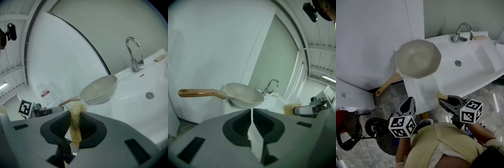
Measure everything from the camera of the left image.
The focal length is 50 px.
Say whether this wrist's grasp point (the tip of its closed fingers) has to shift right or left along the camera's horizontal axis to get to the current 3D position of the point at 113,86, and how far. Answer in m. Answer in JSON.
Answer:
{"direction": "right", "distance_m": 0.179}

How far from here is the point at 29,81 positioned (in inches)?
58.12

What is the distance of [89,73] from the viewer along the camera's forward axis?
1.735 ft

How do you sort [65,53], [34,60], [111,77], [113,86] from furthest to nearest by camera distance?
[34,60] → [65,53] → [111,77] → [113,86]

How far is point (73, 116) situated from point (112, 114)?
0.743ft

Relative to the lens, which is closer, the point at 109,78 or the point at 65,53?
the point at 109,78

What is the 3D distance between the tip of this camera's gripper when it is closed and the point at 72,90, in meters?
0.647

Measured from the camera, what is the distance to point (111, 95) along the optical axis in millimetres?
273

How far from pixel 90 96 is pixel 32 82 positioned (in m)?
2.235

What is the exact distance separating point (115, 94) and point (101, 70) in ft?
0.847

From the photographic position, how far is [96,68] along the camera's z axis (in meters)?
0.475

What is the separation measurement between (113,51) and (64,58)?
56.3 cm

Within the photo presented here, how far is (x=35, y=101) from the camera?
1.732 metres

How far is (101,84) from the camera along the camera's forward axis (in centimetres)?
47.6

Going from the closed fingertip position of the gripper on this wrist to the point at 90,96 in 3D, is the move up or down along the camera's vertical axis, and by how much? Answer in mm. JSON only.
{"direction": "down", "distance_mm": 55}

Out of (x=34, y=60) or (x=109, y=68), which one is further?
(x=34, y=60)

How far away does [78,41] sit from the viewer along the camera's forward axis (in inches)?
16.15

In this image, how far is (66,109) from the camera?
96.0 cm

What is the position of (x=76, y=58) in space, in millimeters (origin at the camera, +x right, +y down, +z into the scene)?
(-73, -272, 500)

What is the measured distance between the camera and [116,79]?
30.1cm

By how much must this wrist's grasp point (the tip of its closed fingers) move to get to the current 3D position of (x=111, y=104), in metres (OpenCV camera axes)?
(0.195, 0.063, 0.168)

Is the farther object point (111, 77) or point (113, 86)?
point (111, 77)

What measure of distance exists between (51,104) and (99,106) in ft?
2.867

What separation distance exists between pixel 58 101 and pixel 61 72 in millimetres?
606

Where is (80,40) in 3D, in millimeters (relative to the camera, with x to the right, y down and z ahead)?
(-17, -428, 397)

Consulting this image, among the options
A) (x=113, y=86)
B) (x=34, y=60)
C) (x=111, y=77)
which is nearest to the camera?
(x=113, y=86)

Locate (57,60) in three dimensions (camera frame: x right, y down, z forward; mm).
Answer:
(-350, -332, 580)
